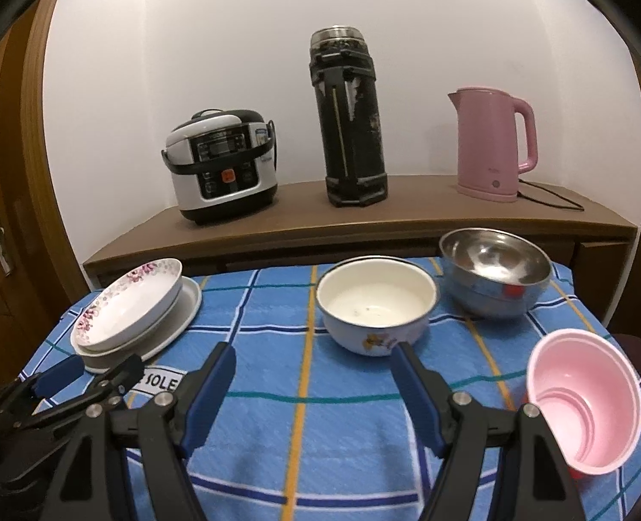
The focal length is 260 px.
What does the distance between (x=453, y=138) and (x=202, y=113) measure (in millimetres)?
650

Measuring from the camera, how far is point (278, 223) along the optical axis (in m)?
0.400

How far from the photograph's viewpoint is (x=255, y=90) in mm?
612

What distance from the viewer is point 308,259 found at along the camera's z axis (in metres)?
0.387

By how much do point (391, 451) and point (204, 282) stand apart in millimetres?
320

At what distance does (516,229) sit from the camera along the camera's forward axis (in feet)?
1.110

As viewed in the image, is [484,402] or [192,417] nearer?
[192,417]

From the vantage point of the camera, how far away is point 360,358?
0.206 m

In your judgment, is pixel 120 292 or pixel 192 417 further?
pixel 120 292

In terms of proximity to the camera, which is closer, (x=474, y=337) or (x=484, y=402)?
(x=484, y=402)

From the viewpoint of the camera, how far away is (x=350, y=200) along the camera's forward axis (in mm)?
430

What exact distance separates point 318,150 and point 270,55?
0.326 metres

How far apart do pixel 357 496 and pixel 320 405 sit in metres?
0.075

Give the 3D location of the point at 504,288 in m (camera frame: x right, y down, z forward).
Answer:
(0.153, 0.020, 0.178)

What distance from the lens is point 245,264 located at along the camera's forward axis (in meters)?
0.398

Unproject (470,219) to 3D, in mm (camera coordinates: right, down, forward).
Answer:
(224, -64, 344)

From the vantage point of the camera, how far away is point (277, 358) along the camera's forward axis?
214mm
